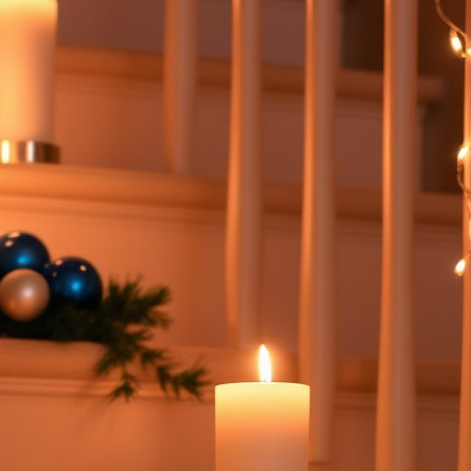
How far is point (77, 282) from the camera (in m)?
3.067
